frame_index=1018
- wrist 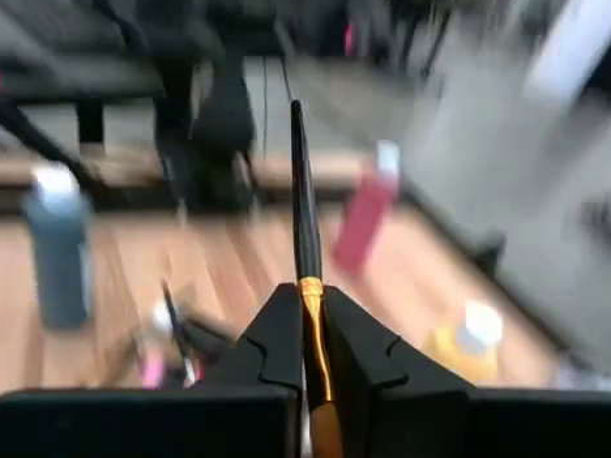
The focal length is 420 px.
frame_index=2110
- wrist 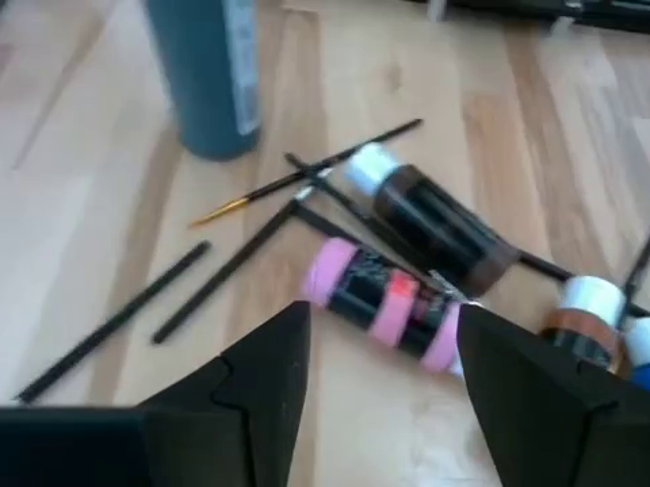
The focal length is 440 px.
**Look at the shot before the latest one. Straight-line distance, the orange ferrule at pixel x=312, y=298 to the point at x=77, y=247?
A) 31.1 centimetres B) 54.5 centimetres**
A

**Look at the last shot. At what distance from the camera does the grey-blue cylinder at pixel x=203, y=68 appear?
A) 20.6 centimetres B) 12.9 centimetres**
A

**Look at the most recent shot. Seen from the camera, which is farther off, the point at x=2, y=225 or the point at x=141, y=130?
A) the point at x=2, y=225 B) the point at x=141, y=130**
B

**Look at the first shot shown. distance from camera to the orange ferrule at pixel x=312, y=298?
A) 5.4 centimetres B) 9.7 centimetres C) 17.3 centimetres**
B

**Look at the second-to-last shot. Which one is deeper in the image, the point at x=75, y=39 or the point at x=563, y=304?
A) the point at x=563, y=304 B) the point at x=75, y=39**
A

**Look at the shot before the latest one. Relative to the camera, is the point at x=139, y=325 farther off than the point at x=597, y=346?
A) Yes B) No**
B

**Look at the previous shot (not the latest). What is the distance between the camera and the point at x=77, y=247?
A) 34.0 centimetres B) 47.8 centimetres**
A

